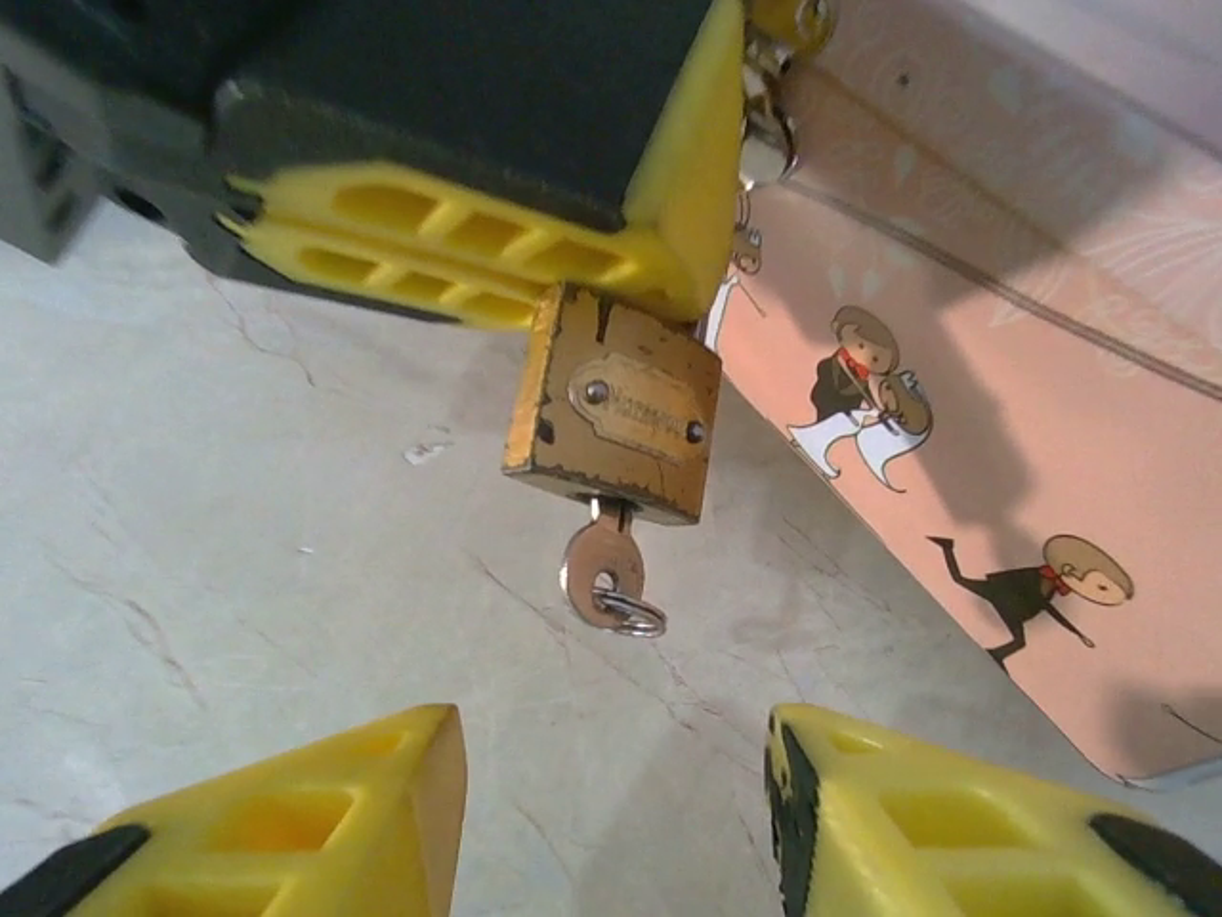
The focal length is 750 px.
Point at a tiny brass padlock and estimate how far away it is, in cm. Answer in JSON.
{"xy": [617, 396], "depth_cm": 9.3}
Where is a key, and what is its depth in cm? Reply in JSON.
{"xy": [604, 564], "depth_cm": 10.0}
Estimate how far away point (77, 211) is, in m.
0.096
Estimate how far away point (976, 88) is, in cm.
9.2
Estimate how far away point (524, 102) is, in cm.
6.9
